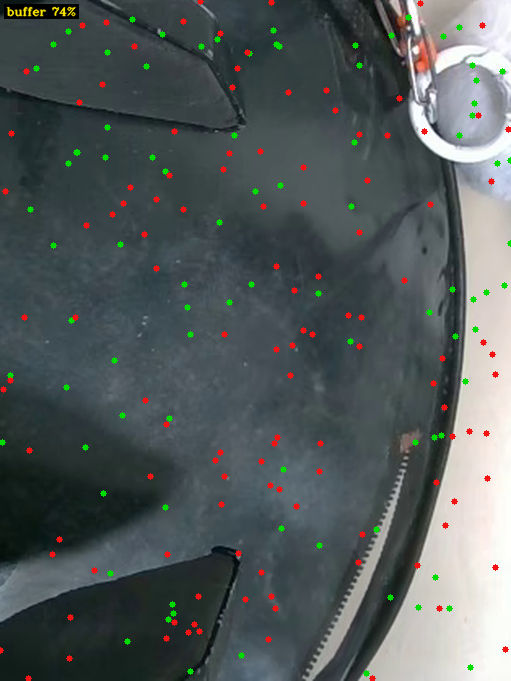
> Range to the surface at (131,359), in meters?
It's about 0.107 m away.
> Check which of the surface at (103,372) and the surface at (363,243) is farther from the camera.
That would be the surface at (363,243).
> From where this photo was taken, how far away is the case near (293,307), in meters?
Roughly 0.123 m from the viewpoint.
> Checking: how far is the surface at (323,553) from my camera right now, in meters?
It's 0.132 m away.
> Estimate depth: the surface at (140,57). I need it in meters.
Maybe 0.070 m.
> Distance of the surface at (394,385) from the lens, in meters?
Somewhere near 0.139 m.
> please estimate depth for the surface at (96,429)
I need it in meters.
I'd estimate 0.105 m.
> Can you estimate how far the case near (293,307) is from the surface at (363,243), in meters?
Best guess: 0.021 m.
